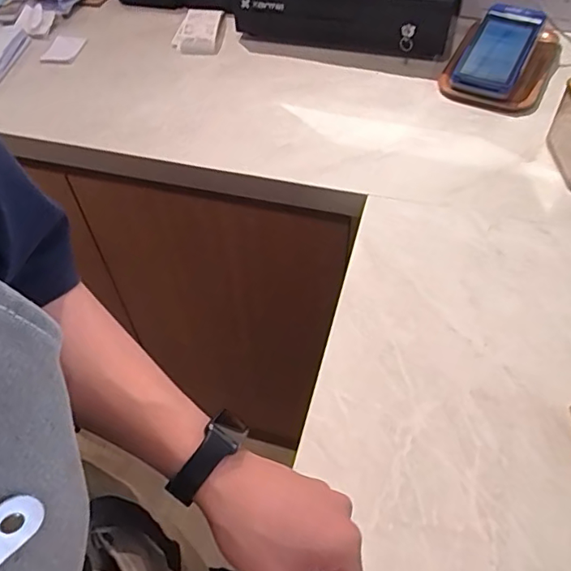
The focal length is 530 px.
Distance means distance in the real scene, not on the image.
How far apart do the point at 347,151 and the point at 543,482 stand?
0.445m

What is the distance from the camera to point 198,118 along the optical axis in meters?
0.745

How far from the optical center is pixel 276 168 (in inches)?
26.25

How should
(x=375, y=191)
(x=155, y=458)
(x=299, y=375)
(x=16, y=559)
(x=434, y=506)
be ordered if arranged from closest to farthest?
(x=16, y=559) < (x=155, y=458) < (x=434, y=506) < (x=375, y=191) < (x=299, y=375)

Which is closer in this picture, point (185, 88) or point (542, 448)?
point (542, 448)

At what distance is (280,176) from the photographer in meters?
0.662

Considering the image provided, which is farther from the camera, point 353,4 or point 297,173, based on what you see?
point 353,4

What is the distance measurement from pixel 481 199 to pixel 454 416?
0.924 ft

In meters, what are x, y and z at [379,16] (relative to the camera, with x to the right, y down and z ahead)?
(0.145, -0.413, 0.816)

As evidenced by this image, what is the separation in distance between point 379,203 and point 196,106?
314mm

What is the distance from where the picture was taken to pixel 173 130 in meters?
0.734

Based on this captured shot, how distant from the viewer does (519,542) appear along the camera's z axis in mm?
406

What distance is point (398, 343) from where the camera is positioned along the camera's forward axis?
51.5 centimetres

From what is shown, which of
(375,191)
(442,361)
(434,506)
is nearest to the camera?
(434,506)

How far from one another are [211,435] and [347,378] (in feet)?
0.616

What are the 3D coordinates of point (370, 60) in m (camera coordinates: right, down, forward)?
(0.131, -0.349, 0.825)

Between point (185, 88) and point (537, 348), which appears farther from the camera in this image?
point (185, 88)

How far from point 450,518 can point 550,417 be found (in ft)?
0.430

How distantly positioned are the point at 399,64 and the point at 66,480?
78.5cm

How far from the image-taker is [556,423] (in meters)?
0.465

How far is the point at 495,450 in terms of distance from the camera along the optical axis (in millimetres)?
450

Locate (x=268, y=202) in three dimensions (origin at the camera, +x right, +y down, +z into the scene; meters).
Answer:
(-0.023, -0.110, 0.704)

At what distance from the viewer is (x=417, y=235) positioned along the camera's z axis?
0.604 m
